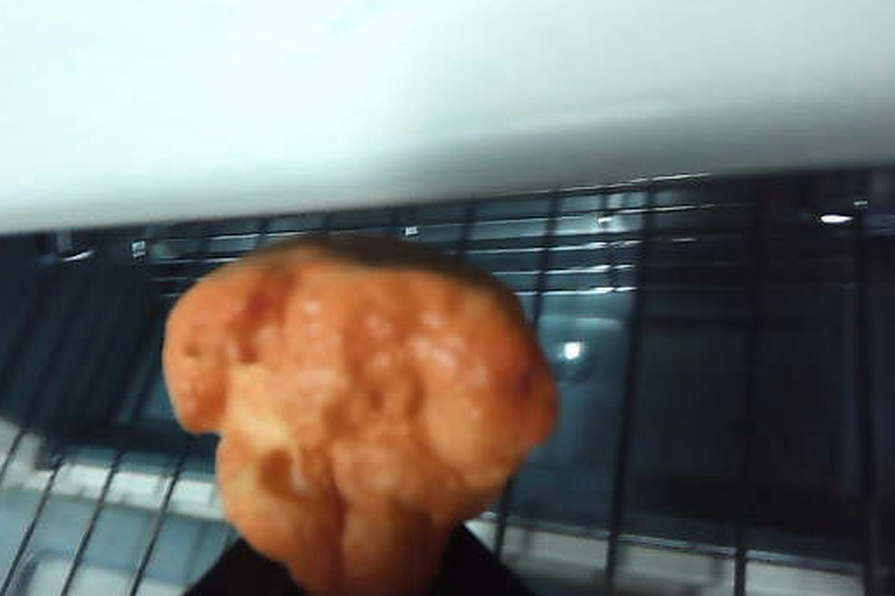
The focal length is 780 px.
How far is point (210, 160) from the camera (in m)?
0.068
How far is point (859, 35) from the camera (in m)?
0.047
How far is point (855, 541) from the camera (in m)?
0.176
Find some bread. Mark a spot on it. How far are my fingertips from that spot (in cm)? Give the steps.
Where the fingertips would meet: at (360, 495), depth ≈ 12.3 cm
Bread: at (368, 375), depth ≈ 8.1 cm
Ahead = object depth - fingertip depth = 8.1 - 12.3 = -4.2 cm
Right of the fingertips ≈ 0.1 cm
Down from the fingertips ≈ -2.3 cm
Total distance = √(ahead² + right² + down²) = √((-4.2)² + 0.1² + (-2.3)²) = 4.8 cm
